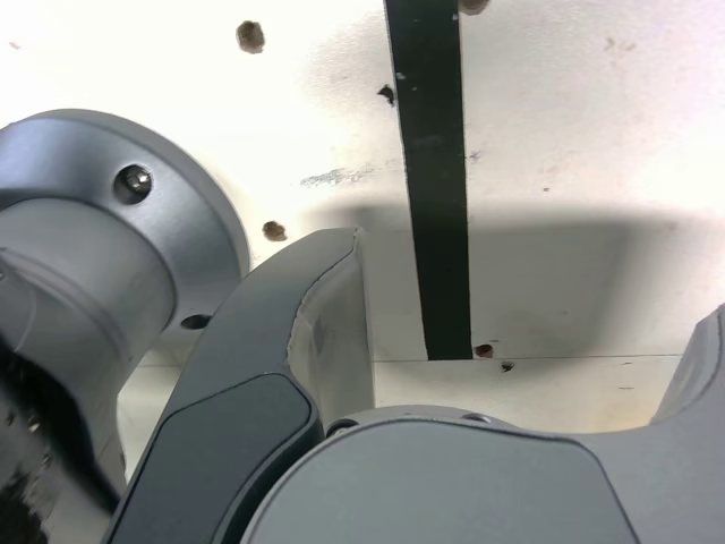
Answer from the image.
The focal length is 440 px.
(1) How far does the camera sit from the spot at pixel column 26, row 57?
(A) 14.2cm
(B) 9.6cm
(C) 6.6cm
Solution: (A) 14.2cm
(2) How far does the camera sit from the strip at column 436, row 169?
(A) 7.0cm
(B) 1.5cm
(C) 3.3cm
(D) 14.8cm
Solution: (D) 14.8cm
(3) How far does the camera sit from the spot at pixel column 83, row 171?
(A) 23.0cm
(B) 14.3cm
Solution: (B) 14.3cm
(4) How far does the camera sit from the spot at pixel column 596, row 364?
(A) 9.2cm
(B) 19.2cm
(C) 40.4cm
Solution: (B) 19.2cm
